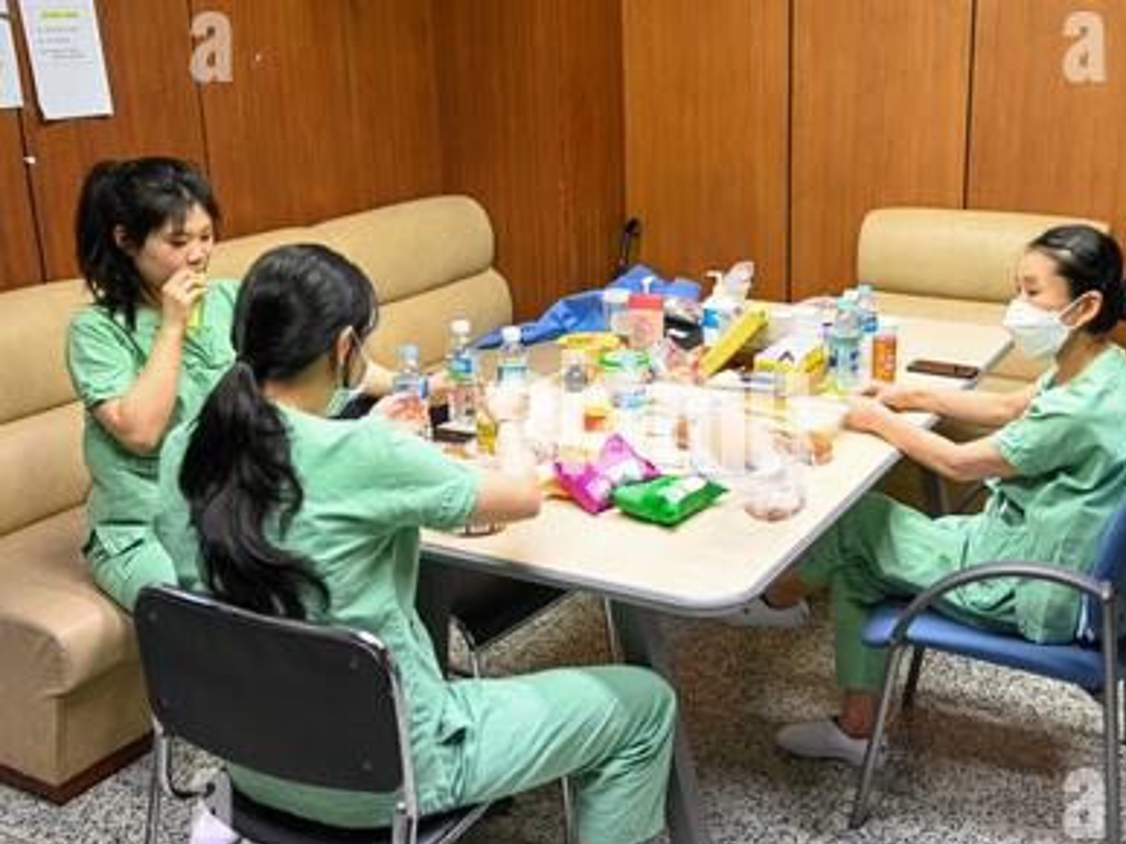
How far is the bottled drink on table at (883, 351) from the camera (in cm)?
285.5
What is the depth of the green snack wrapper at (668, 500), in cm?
219.3
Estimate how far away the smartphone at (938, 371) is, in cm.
297.5
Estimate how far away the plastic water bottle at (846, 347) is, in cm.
281.8
